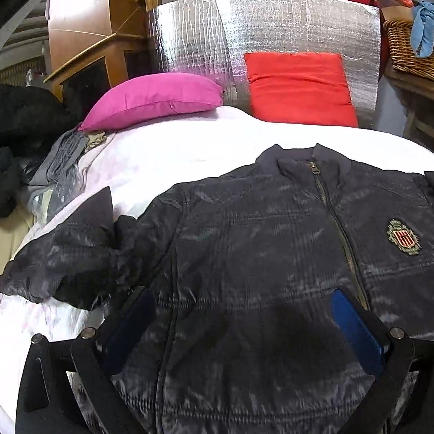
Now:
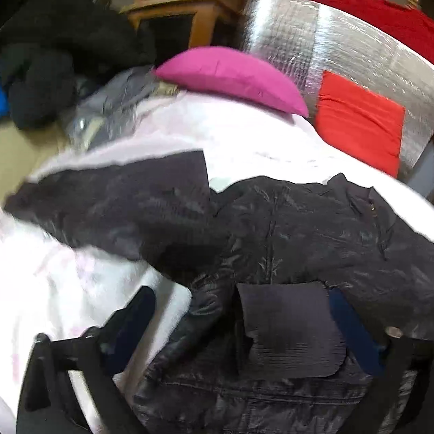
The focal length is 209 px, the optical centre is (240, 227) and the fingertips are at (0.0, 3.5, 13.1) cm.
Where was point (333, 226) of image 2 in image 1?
[257, 204]
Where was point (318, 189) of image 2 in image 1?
[243, 172]
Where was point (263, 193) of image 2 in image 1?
[172, 201]
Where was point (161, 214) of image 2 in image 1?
[59, 258]
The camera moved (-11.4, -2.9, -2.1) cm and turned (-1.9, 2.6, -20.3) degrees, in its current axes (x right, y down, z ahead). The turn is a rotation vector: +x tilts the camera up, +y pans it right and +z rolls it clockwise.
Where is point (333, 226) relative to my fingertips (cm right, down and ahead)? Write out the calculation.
Match in image 1: (257, 204)
Lens distortion: too large to triangulate
Estimated depth ≈ 28.0 cm
Right of the camera ≈ 13.3 cm
Down from the camera ≈ -0.2 cm
Offset = (right, down, depth) − fingertips = (13.3, -0.2, 28.0) − (0.0, 3.5, 13.1) = (13.3, -3.7, 14.9) cm
Between the fingers? no
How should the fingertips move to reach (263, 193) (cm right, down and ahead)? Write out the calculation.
Match in image 1: (172, 201)
Lens distortion: small
Corrected for the turn = (172, 201) rotated by (1.9, -2.6, 20.3) degrees = (176, 169)
Disparity in x = 176 − 263 = -87 px
Pixels from centre = 176 − 240 = -64 px
Depth = (focal length × move right − pixels from centre × move ahead) / disparity = (209 × (-11.4) − (-64) × (-2.1)) / (-87) = (-2382.6 − 134.4) / (-87) = -2517 / (-87) = 28.9 cm
Right of the camera = (x − centre x) × depth / focal length = (263 − 240) × 28.9 / 209 = 3.2 cm
Down from the camera = (y − centre y) × depth / focal length = (193 − 227) × 28.9 / 209 = -4.7 cm
Offset = (right, down, depth) − fingertips = (3.2, -4.7, 28.9) − (0.0, 3.5, 13.1) = (3.2, -8.2, 15.8) cm
Between the fingers? no
